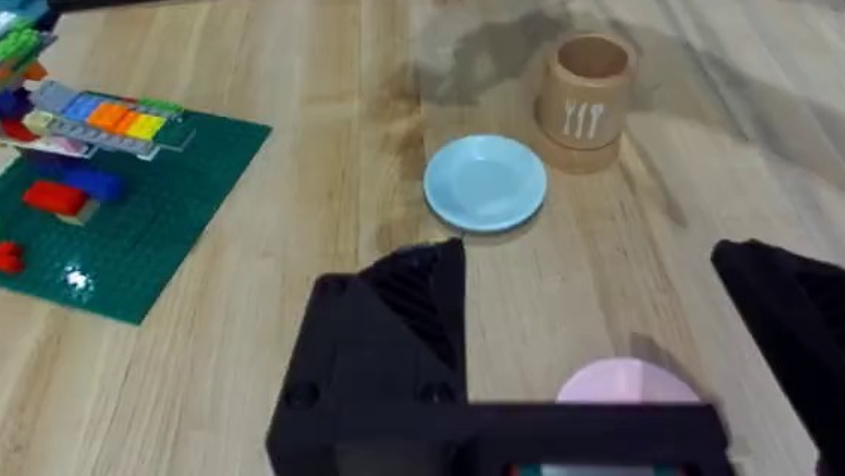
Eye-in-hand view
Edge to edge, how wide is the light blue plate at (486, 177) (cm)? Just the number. 7.9
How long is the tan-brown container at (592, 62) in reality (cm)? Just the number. 7.7
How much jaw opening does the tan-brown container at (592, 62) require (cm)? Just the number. 5.5
